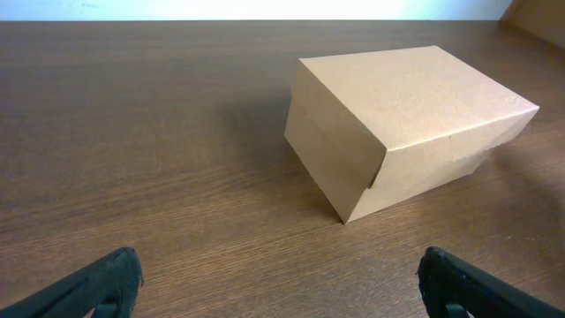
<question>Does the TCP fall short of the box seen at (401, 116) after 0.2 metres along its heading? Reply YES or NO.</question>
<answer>NO</answer>
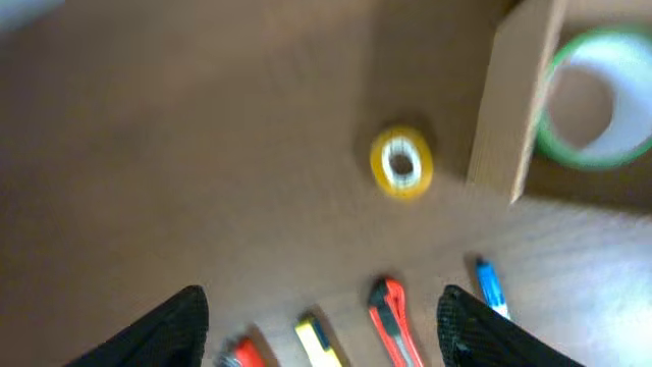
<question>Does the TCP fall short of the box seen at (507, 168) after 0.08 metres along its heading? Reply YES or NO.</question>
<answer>YES</answer>
